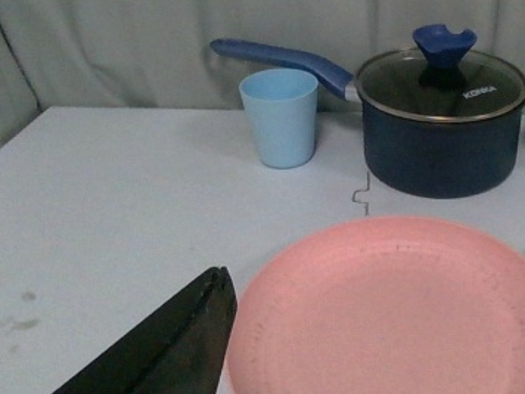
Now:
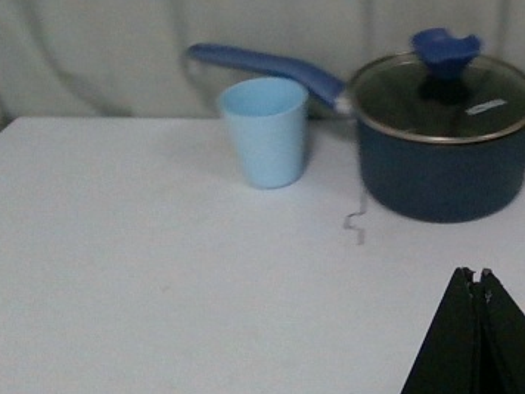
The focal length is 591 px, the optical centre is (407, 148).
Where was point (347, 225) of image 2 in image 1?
[353, 199]
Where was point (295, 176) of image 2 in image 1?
[307, 157]
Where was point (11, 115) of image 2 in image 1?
[45, 104]
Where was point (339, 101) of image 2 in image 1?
[348, 89]
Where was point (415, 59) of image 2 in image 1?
[416, 55]
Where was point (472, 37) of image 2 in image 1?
[468, 31]
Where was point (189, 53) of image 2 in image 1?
[211, 48]
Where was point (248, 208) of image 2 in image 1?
[264, 185]
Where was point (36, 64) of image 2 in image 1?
[71, 56]
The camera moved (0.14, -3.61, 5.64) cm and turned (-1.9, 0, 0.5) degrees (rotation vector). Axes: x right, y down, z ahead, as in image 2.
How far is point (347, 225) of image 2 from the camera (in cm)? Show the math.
Same point in image 1: (353, 199)
Lens distortion: small
With the camera's turn undone = (353, 199) rotated by (1.9, 0, -0.5) degrees = (353, 180)
Disparity in y = 180 − 225 = -45 px
Pixels from centre = 180 − 148 = 32 px
Depth = (focal length × move down − pixels from centre × move ahead) ÷ disparity = (591 × (-3.61) − 32 × 5.64) ÷ (-45) = (-2133.51 − 180.48) ÷ (-45) = -2313.99 ÷ (-45) = 51.4 cm
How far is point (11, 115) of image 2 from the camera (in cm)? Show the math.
Same point in image 1: (45, 104)
Lens distortion: too large to triangulate
Depth ≈ 64.5 cm
